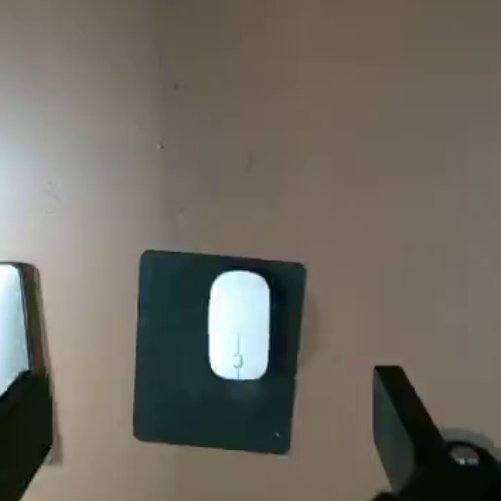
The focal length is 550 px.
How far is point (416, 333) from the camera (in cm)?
53.8
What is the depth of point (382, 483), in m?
0.566
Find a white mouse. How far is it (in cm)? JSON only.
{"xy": [239, 292], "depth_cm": 52.2}
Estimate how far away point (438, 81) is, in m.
0.498
